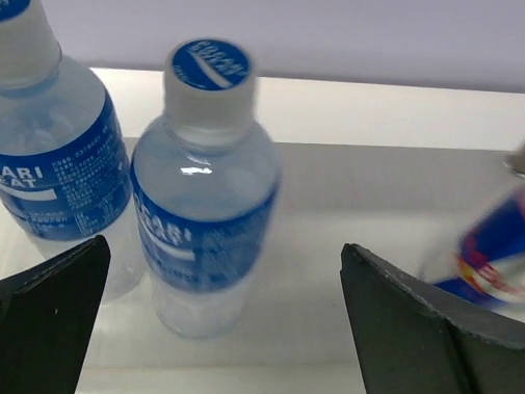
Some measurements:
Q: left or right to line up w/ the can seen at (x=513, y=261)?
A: right
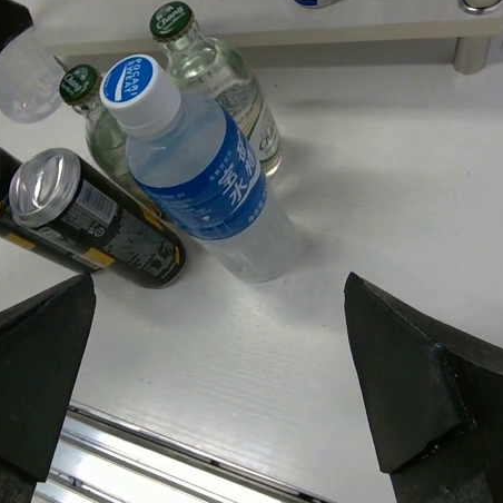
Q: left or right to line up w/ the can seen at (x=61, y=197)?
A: left
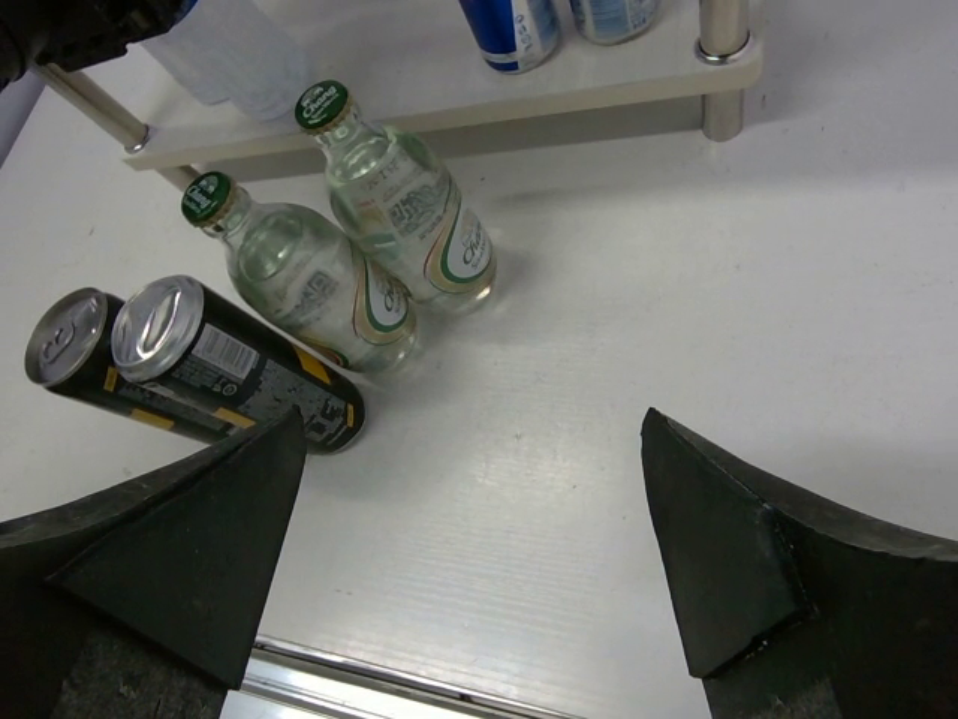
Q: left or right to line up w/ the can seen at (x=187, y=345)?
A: left
